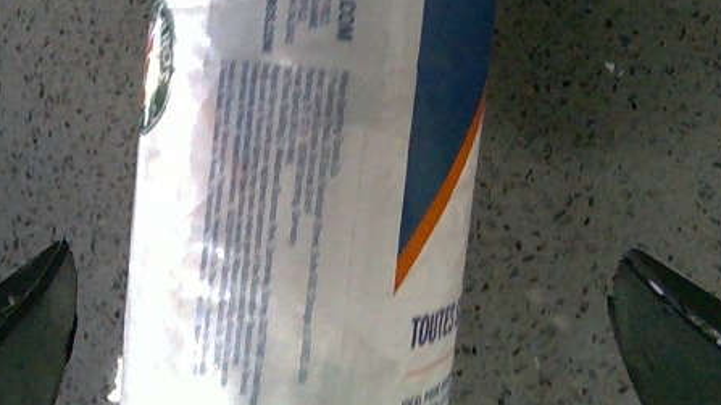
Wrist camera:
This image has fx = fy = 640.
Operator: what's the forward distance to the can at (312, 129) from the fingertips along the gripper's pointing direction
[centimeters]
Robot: 2 cm along the approach axis.
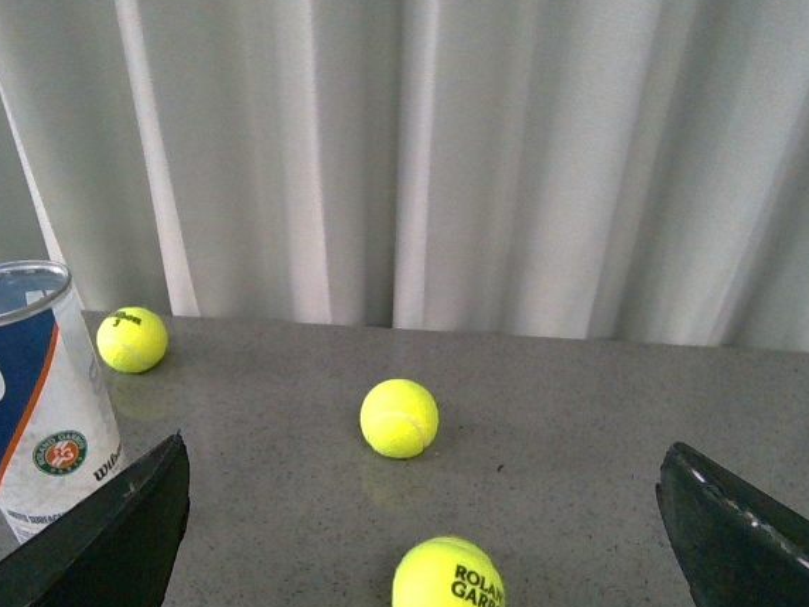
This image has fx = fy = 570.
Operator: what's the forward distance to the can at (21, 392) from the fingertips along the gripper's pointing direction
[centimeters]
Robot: 16 cm along the approach axis.
